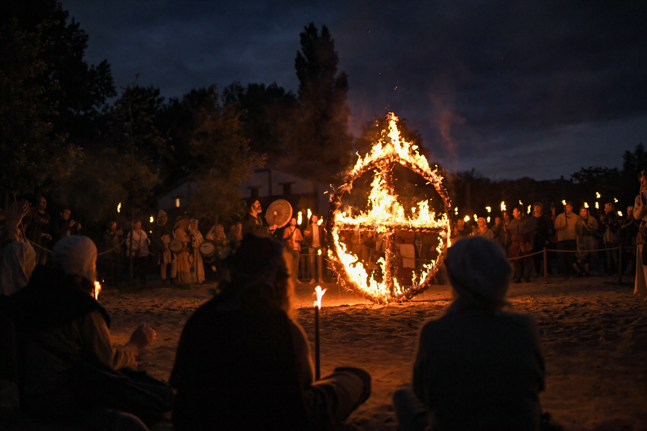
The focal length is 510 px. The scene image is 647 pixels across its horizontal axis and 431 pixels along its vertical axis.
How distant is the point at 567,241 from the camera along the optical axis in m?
15.3

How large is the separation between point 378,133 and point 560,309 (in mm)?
26829

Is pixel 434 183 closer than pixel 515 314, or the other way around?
pixel 515 314

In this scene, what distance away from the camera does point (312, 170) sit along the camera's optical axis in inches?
1686

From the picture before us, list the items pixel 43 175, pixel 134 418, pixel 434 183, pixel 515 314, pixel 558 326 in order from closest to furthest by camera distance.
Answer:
pixel 515 314 < pixel 134 418 < pixel 558 326 < pixel 434 183 < pixel 43 175

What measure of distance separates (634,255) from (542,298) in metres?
4.88

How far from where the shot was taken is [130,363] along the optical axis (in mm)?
3818

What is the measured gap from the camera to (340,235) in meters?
12.7

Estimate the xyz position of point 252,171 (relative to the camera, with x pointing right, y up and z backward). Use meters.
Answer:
(-3.33, 2.04, -24.05)

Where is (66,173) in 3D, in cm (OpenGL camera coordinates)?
(-709, 116, -1420)

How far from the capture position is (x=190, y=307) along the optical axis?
420 inches

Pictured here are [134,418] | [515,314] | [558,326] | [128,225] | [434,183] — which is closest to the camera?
[515,314]

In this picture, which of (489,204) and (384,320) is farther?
(489,204)

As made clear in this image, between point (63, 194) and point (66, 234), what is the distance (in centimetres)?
1288

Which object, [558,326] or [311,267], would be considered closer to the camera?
[558,326]

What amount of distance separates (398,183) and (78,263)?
2932 cm

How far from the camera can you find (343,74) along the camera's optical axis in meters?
58.3

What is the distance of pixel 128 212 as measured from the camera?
21922 mm

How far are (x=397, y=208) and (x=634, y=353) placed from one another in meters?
6.09

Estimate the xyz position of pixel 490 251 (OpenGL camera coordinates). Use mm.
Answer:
(792, -171, -2447)

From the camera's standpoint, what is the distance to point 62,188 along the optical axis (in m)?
24.6

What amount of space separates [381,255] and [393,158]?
4.85 meters

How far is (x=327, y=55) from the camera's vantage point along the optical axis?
59.1 metres
